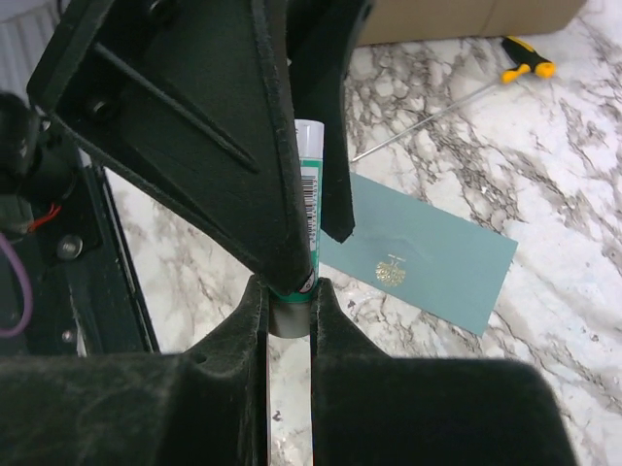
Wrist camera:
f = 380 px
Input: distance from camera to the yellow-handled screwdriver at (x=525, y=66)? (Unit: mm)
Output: about 441 mm
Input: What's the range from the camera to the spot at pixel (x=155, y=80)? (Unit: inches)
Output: about 3.9 in
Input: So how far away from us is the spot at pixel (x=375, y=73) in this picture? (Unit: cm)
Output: about 47.9 cm
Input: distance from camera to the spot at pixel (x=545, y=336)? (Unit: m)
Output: about 0.382 m
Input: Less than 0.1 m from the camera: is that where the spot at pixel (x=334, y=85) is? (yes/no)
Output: no
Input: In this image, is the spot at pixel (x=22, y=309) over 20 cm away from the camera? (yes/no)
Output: yes
